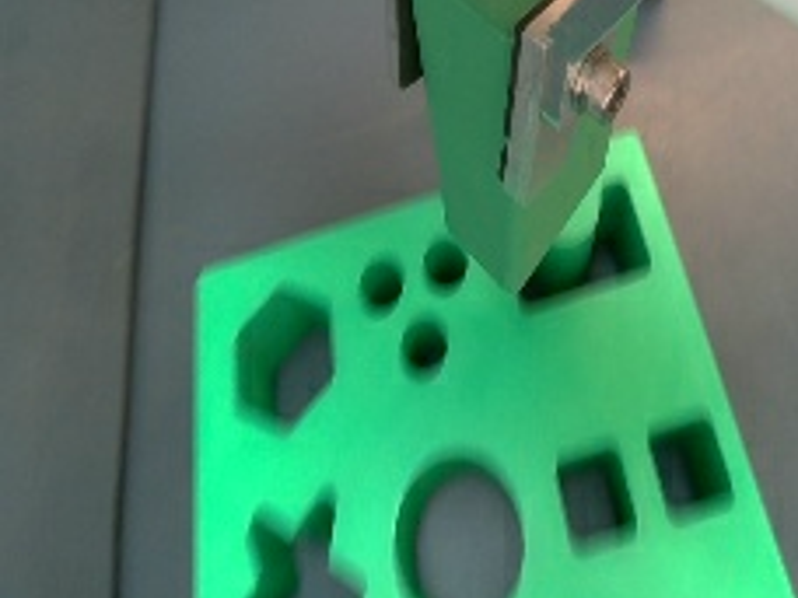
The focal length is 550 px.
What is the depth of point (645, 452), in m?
0.223
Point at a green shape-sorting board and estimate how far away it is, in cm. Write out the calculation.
Pixel: (568, 386)
Edge pixels: (197, 400), (726, 400)
Span in pixels = 726 - 197 = 529 px
Real span ≈ 23.3 cm
Distance from the camera = focal length × real span / span in pixels = 550 × 23.3 / 529 = 24.2 cm
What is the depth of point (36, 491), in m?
0.266
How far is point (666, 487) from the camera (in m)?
0.256
